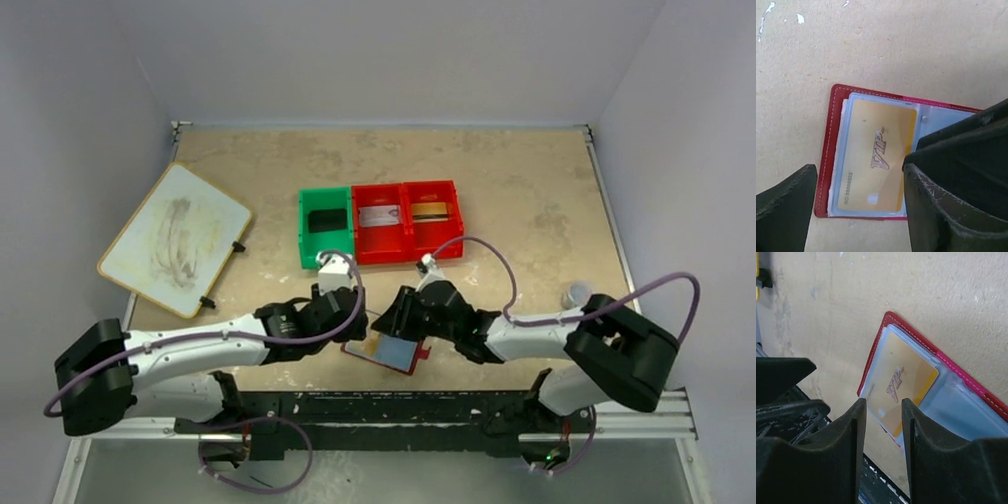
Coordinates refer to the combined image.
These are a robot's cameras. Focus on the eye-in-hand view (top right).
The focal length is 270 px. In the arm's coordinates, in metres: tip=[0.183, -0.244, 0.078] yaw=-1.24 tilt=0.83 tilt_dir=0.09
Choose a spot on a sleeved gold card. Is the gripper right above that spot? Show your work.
Sleeved gold card: pixel (877, 157)
Where the gripper would land: (842, 154)
Offset right in the image: about 0.029 m
Offset up in the image: about -0.004 m
Image right, in the arm's axes = (cos(yaw), sin(yaw)) = (cos(-1.24), sin(-1.24)) = (0.325, -0.946)
Image up, in the arm's axes = (-sin(yaw), cos(yaw)) = (0.946, 0.325)
Move = offset right * image right + offset up * image up = 0.029 * (0.325, -0.946) + (-0.004) * (0.946, 0.325) = (0.006, -0.029) m
Goal = tip + move = (0.183, -0.244) + (0.006, -0.029) = (0.189, -0.273) m
Distance to move = sqrt(0.006^2 + (-0.029)^2) = 0.030 m
Lined up (within 0.02 m)? 0.030 >= 0.02, so no
